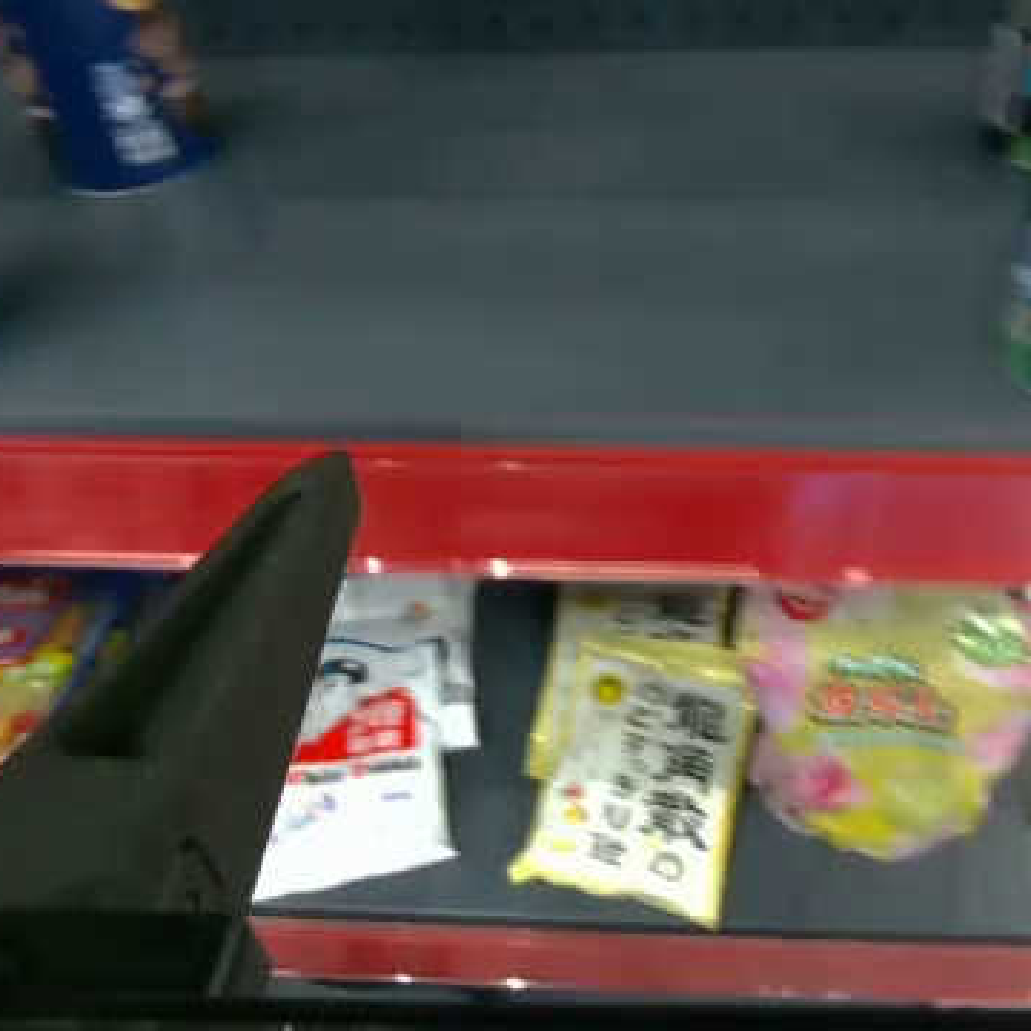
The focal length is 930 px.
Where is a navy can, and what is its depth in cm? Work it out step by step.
Position in the image: (93, 58)
Edges: (24, 106), (188, 56)
Size in pixels = √((188 - 24)² + (106 - 56)²) = 171 px
Actual size ≈ 6.7 cm
Depth = focal length · actual size / size in pixels = 930 · 6.7 / 171 = 36.4 cm
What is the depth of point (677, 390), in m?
0.277
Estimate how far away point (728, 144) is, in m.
0.406
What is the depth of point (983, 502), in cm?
26.6
